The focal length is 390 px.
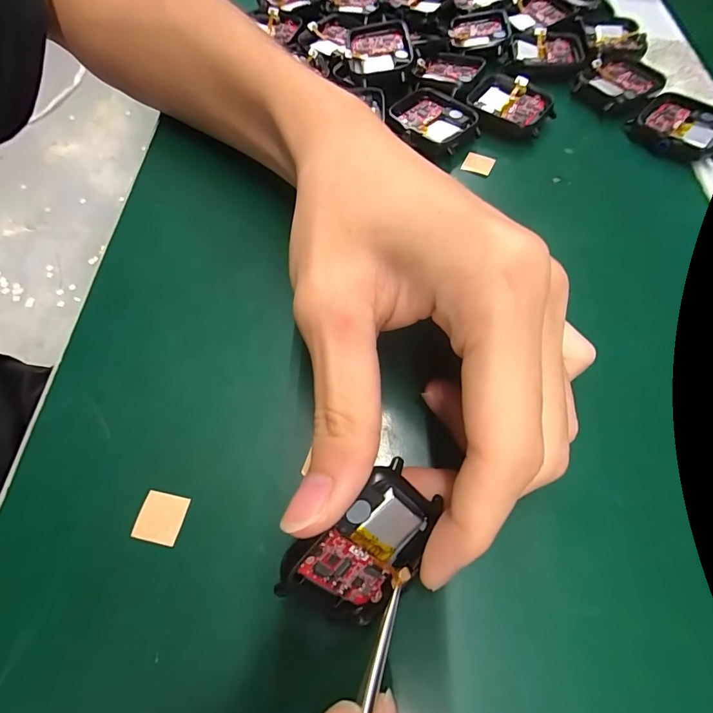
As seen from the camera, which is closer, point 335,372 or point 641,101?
point 335,372

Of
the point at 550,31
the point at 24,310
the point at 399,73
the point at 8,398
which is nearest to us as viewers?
the point at 399,73

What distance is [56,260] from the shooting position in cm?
111.3

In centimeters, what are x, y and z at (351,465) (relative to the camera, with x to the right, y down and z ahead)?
(-0.1, 2.8, 10.1)

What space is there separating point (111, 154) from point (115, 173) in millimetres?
96

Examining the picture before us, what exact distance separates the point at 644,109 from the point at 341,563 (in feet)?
0.913

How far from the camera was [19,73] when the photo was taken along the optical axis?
0.215 metres

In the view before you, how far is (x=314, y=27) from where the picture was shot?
25.1 cm

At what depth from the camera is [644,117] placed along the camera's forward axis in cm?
21.7

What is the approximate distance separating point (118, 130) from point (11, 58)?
58.26 inches

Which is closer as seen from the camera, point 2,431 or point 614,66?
point 614,66

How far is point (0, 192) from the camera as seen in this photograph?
1.245m

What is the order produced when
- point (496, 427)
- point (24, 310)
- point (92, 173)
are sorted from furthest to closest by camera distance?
point (92, 173) > point (24, 310) > point (496, 427)

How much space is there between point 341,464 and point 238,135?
6.29 inches

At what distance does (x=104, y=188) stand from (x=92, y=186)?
0.116 feet

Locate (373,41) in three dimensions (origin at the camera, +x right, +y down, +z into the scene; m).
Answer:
(0.010, -0.186, 0.230)

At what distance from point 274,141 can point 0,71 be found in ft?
0.590

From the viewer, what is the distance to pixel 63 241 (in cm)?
114.4

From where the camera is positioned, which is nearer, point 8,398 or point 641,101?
point 641,101

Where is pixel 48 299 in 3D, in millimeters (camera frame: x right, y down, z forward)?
(-838, -155, 1057)

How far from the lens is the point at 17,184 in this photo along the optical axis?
125.9 cm

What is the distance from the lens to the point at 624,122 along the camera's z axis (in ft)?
0.734

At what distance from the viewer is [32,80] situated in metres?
0.221
